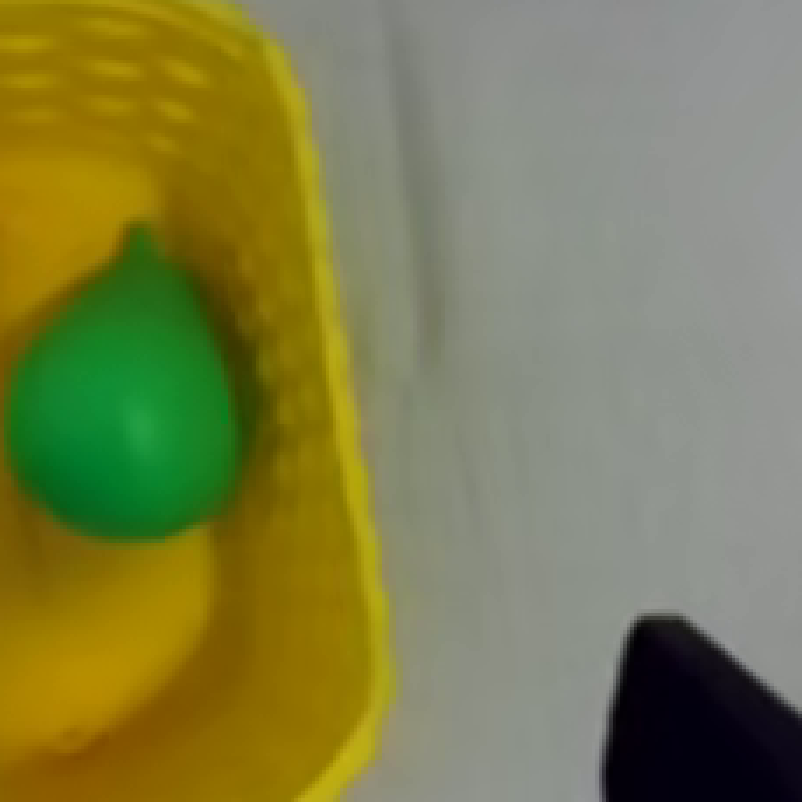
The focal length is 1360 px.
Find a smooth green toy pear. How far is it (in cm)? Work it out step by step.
Location: (124, 429)
Endpoints: (45, 324), (230, 490)
Apparent size = √((230 − 45)² + (490 − 324)²) = 249 px
Physical size ≈ 6.9 cm
Distance = focal length × physical size ÷ apparent size = 1360 × 6.9 ÷ 249 = 37.7 cm
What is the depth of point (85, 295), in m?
0.38
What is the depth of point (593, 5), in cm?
44.2
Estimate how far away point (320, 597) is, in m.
0.35
